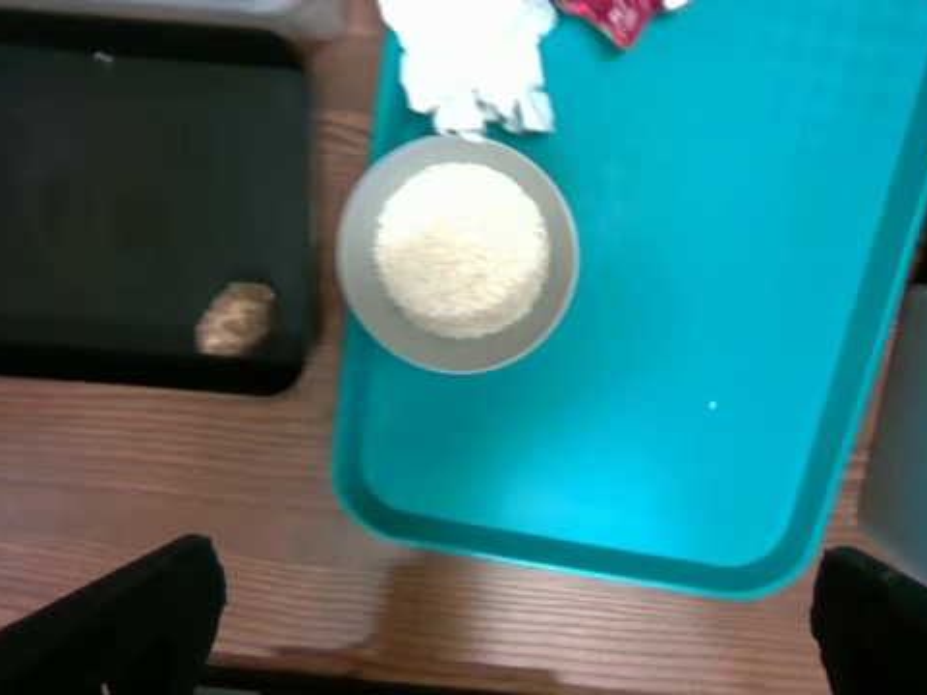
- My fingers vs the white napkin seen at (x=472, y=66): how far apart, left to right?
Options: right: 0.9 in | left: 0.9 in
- left: 0.9 in
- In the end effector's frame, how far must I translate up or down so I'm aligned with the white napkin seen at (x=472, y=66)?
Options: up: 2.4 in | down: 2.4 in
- up: 2.4 in
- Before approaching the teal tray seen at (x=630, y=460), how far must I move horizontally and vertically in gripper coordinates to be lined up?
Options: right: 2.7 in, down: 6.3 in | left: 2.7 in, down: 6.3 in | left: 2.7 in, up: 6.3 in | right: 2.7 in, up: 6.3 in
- right: 2.7 in, down: 6.3 in
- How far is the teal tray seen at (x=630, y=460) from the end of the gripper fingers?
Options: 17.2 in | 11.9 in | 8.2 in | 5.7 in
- 11.9 in
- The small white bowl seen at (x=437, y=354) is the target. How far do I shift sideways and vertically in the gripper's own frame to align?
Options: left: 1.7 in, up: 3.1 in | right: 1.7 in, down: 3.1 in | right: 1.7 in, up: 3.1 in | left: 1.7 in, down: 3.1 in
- left: 1.7 in, down: 3.1 in
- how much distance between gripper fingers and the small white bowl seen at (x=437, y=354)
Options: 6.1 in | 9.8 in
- 9.8 in
